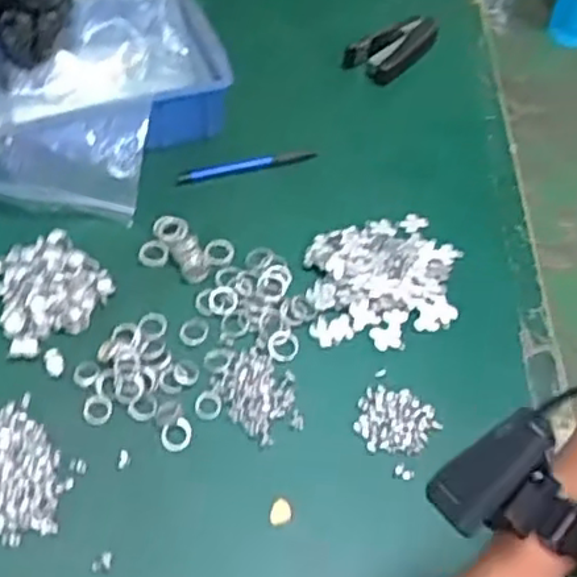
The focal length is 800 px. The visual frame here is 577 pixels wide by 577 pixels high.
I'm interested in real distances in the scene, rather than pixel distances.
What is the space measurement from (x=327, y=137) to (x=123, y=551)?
445mm

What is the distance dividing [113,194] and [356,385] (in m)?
0.282

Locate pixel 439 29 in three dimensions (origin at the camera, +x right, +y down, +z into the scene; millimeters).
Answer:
(172, -295, 904)

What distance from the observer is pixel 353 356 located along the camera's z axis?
65.0 centimetres

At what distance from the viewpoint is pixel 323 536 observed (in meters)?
0.563

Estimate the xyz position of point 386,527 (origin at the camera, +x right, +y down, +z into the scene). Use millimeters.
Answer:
(68, 166, 565)

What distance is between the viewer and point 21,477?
1.850 feet

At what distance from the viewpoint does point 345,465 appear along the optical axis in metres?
0.593

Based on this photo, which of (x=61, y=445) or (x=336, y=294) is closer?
(x=61, y=445)

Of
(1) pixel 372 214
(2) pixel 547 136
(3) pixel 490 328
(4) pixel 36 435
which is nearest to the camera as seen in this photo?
(4) pixel 36 435

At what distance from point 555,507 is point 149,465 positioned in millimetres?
293

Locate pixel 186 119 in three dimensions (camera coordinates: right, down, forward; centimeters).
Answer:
(-10.0, -16.5, 76.7)

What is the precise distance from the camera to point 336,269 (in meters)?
0.692

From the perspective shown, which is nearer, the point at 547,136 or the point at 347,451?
the point at 347,451

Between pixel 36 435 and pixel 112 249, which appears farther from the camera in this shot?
pixel 112 249

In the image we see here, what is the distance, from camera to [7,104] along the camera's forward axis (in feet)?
2.537

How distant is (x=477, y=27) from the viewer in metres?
0.942

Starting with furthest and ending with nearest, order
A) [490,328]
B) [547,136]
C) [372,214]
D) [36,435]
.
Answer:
[547,136] > [372,214] > [490,328] > [36,435]

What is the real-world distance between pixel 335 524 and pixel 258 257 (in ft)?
0.802

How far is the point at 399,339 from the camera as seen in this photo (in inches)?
25.99

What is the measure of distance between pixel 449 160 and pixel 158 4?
0.340 metres

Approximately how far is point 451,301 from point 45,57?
1.498 feet

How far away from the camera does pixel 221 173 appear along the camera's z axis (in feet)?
2.526
